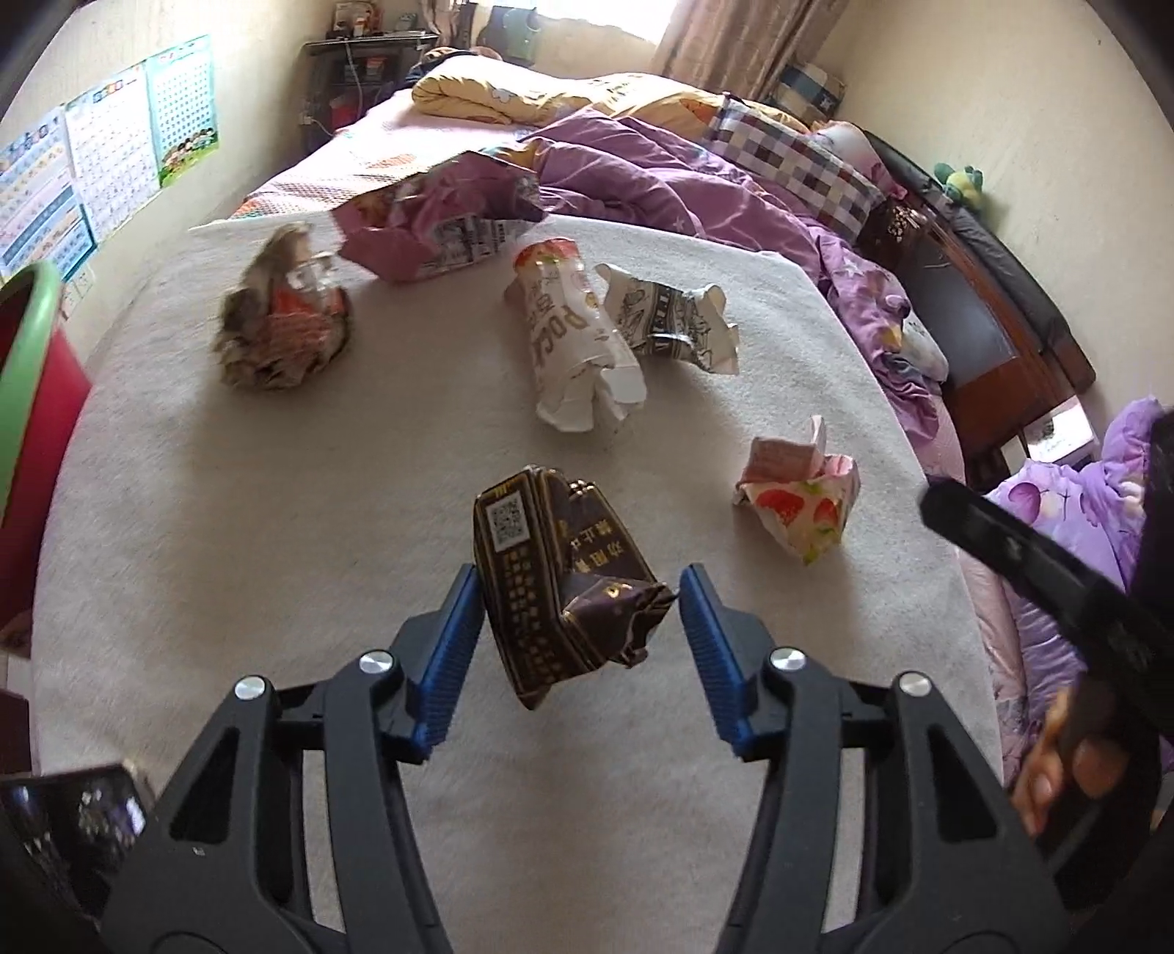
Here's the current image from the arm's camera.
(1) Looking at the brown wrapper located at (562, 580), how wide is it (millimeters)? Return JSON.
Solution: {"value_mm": 44}
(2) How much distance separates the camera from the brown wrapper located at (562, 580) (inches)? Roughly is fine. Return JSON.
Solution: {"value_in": 4}
